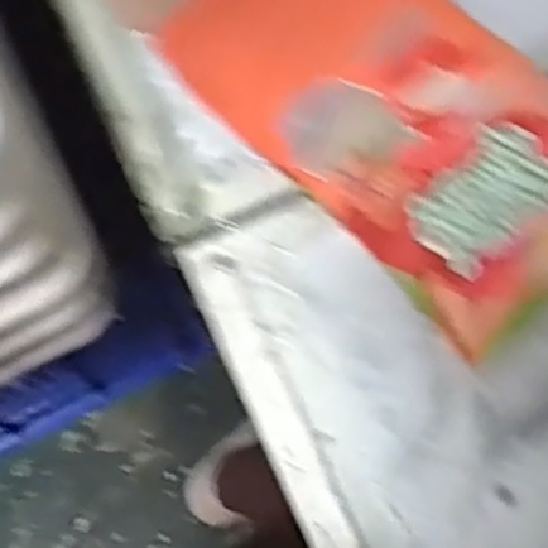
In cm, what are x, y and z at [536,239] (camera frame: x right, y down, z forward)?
(16.0, -2.1, 55.6)

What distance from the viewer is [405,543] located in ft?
1.744

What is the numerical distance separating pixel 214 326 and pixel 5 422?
0.620 m

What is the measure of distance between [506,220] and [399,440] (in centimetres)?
14.8

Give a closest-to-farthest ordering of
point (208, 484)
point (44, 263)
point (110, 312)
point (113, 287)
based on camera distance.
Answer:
1. point (44, 263)
2. point (110, 312)
3. point (113, 287)
4. point (208, 484)

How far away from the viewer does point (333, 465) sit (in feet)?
1.791

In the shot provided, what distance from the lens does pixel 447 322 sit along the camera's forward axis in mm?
547

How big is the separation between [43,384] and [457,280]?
0.656 m

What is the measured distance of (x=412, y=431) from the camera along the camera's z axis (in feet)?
1.793

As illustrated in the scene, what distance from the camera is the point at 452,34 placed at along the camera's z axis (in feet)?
2.003

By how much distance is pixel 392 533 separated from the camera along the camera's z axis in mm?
533

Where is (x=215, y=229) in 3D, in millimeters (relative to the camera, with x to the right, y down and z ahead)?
(-38, -29, 591)

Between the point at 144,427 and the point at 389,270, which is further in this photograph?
the point at 144,427

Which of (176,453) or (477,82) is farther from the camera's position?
(176,453)

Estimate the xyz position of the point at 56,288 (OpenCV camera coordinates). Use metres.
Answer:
(-0.152, 0.010, 0.643)

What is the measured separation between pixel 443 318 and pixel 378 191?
0.286 feet

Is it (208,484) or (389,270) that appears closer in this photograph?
(389,270)

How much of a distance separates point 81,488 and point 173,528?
0.438 ft

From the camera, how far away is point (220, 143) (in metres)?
0.606

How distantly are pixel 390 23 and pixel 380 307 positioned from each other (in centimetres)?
19.7

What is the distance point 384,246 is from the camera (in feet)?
1.835

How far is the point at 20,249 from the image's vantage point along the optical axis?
0.565 meters

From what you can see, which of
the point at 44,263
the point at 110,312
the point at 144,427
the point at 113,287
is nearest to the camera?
the point at 44,263
